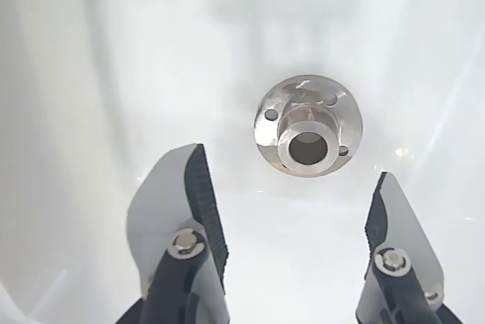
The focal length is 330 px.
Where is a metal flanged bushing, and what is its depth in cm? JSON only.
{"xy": [307, 122], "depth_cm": 14.9}
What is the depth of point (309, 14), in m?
0.14
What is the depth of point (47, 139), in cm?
18.0
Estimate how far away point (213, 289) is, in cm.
8.6
